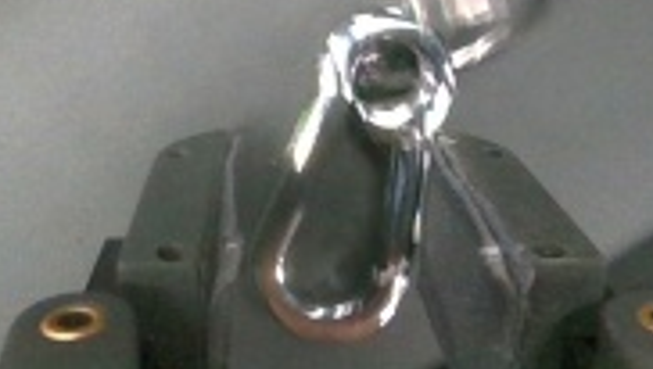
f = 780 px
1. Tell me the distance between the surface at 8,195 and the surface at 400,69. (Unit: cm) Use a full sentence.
The distance from the surface at 8,195 to the surface at 400,69 is 6.0 cm.
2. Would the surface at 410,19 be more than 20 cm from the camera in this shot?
No
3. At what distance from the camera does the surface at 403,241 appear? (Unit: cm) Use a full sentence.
The surface at 403,241 is at a depth of 9.9 cm.
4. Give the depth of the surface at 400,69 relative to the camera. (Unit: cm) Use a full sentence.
The z-distance from the camera to the surface at 400,69 is 10.3 cm.
